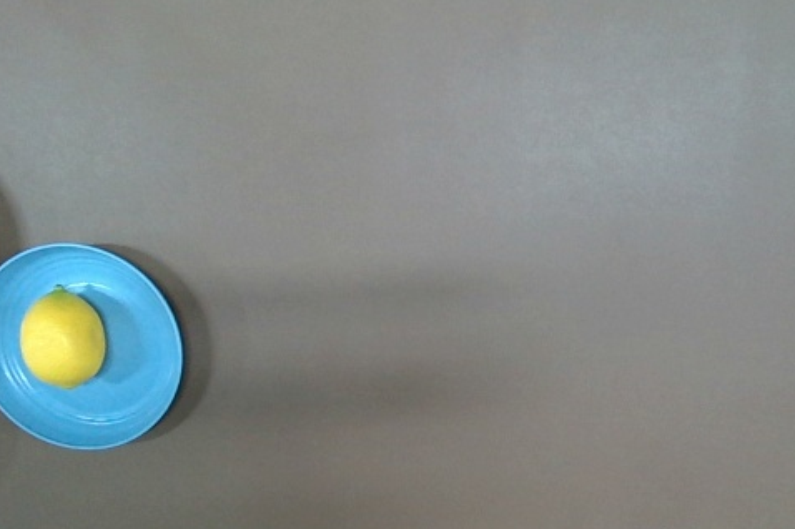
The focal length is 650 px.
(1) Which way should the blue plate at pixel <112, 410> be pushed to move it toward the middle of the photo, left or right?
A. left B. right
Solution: B.
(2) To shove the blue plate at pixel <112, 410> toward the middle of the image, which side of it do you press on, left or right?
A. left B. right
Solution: A.
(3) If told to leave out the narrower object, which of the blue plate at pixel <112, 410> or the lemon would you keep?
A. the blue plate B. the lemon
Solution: A.
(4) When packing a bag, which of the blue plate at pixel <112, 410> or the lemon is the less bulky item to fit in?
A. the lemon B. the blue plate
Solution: A.
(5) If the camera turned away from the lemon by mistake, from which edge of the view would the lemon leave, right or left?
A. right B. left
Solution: B.
